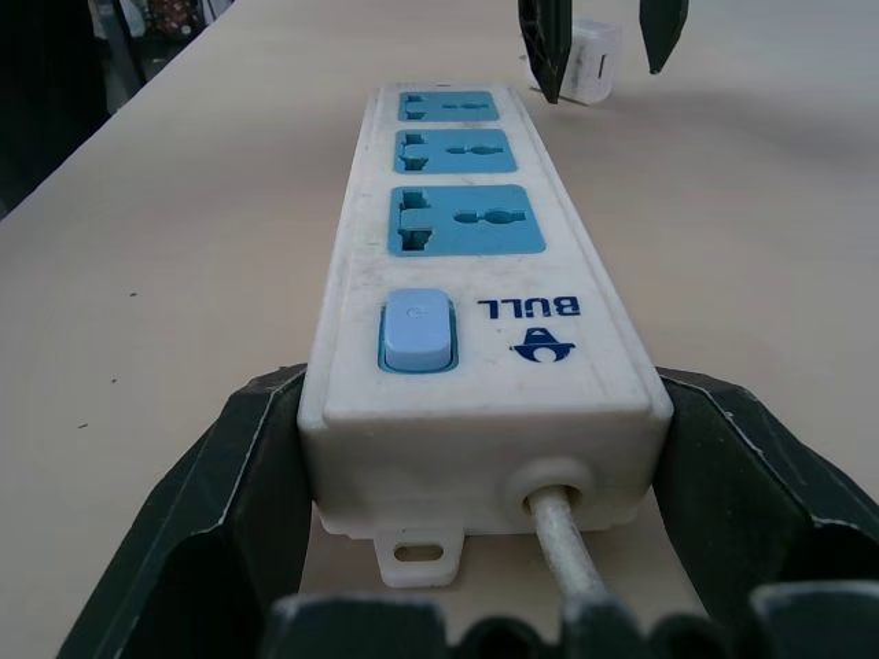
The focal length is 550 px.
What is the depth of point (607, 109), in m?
0.272
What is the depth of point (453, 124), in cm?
16.3
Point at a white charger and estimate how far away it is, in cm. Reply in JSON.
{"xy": [484, 391], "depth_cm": 7.8}
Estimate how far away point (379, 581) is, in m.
0.099
